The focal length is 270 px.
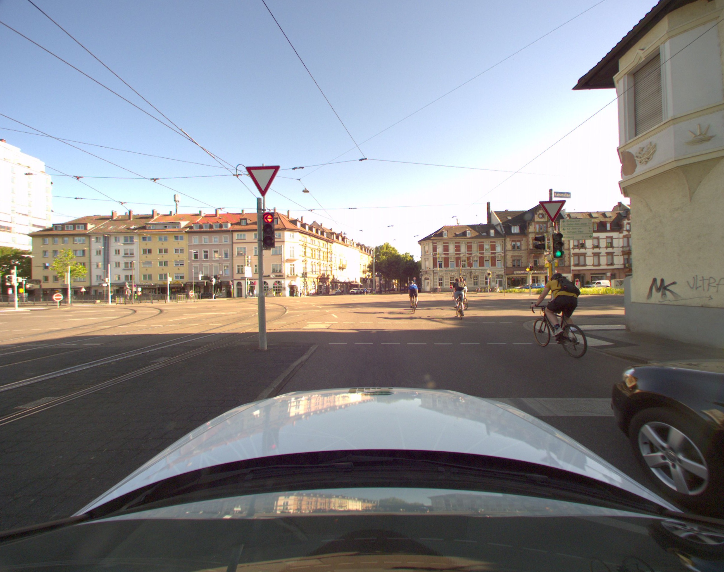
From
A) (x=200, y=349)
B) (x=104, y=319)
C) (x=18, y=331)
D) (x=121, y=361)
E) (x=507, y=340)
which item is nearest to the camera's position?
(x=121, y=361)

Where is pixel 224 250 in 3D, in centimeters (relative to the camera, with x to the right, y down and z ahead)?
(-3089, -719, 5856)

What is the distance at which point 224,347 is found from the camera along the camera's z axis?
6.57 meters

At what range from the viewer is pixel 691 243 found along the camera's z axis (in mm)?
6131

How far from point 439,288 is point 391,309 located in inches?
1489

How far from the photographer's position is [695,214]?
6029 mm

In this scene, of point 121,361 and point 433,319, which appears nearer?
point 121,361

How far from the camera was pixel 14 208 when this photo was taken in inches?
2952

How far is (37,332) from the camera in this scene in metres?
10.0

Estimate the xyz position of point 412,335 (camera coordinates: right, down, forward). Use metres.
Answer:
(1.36, 1.50, 8.10)

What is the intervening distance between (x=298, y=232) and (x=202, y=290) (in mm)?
23948

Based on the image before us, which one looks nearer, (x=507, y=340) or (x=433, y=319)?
(x=507, y=340)

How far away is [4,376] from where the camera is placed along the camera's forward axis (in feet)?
14.9

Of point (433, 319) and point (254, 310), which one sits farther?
point (254, 310)

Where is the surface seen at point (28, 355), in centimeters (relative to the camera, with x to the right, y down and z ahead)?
(-758, 157, 605)

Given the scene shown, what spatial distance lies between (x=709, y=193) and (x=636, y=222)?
162 centimetres

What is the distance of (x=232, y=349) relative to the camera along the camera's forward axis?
20.5 ft

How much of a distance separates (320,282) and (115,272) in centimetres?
4380

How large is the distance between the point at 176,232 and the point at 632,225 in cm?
7021

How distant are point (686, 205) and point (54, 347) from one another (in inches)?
618

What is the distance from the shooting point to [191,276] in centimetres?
5839

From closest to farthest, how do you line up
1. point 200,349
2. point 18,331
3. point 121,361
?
point 121,361 < point 200,349 < point 18,331

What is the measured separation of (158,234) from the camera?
58471 millimetres
